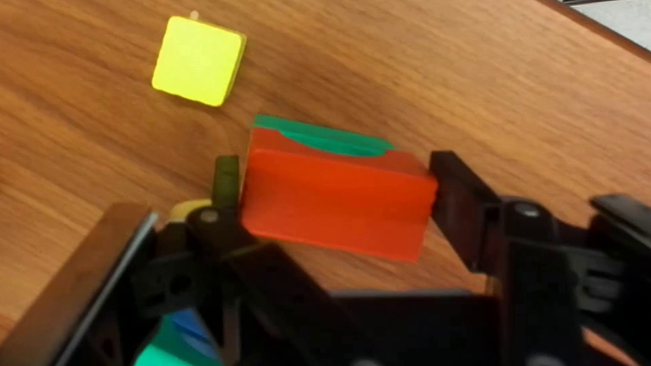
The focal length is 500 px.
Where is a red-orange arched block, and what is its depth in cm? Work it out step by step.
Location: (323, 199)
Endpoints: (329, 247), (344, 155)
Size in the image = √((344 − 329)² + (247 − 155)²) = 93 px
Physical size ≈ 3.0 cm
Depth = focal length × physical size ÷ size in the image = 500 × 3.0 ÷ 93 = 16.1 cm
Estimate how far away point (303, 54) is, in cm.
22.0
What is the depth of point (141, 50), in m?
0.22
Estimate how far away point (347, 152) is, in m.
0.18
